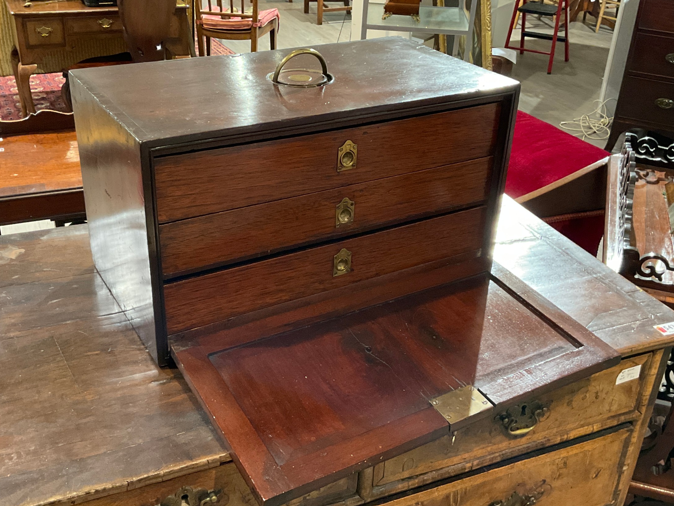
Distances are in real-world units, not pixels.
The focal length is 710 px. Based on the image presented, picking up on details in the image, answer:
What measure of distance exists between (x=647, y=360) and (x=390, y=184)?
513mm

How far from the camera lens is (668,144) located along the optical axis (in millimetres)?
2505

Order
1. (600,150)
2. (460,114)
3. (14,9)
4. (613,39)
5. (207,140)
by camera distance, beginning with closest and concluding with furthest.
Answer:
1. (207,140)
2. (460,114)
3. (600,150)
4. (14,9)
5. (613,39)

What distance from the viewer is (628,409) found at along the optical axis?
1205 millimetres

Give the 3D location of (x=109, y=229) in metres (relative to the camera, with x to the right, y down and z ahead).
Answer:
(-0.34, -0.04, 1.07)

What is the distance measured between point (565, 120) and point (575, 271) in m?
3.11

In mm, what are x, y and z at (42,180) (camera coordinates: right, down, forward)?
(-801, -198, 1923)

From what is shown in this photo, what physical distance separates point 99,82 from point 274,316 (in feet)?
1.39

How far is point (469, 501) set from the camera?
1133 millimetres

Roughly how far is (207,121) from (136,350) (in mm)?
363

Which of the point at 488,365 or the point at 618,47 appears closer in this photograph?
the point at 488,365

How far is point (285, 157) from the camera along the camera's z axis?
95 centimetres

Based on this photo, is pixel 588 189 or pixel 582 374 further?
pixel 588 189

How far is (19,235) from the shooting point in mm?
1294

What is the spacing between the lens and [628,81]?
3393mm

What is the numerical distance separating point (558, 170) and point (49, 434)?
194cm

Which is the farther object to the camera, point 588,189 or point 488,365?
point 588,189

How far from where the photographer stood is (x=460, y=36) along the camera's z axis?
3.02 meters

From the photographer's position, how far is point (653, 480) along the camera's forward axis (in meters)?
1.63

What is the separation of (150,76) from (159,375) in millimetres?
439

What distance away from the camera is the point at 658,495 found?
1621 millimetres

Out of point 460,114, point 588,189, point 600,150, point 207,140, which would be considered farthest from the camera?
point 600,150

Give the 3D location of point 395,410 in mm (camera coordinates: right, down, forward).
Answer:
(74, 199, 899)
